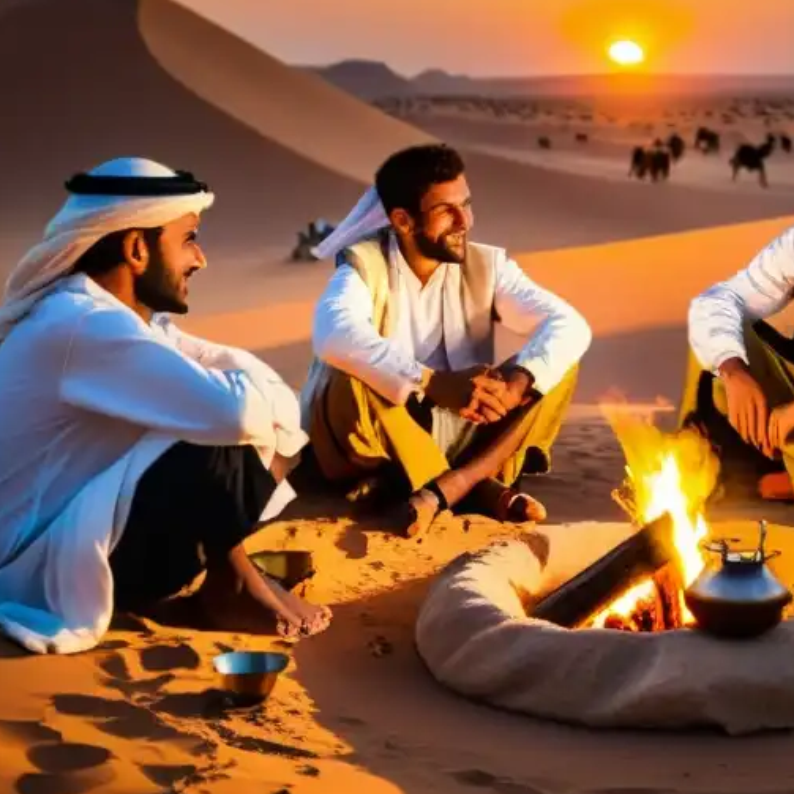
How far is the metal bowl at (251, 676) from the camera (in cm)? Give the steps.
Opposite edges: (212, 660), (289, 660)
Physical size ~ 22.0 cm
Apparent size = 289 - 212 = 77 px
Focal length ~ 1700 px
Distance from the camera = focal length * physical size / apparent size = 1700 * 22.0 / 77 = 485.7 cm
